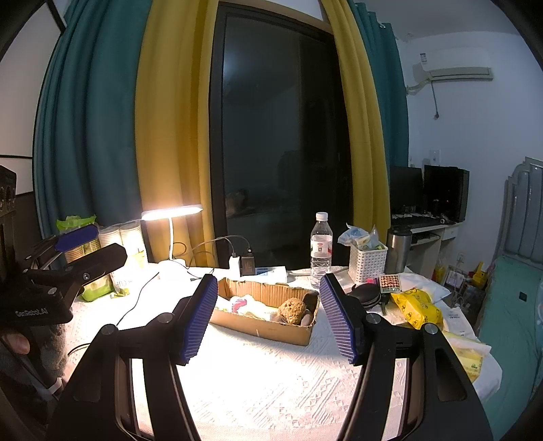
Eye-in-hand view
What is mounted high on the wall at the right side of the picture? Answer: It is a white air conditioner.
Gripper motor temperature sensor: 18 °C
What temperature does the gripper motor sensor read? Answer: 18 °C
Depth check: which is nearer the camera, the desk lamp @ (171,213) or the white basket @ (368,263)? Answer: desk lamp
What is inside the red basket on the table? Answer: The basket is white, not red; it seems to hold plastic wrapping or bags.
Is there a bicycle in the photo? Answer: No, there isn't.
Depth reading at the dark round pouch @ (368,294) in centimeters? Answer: 46.2
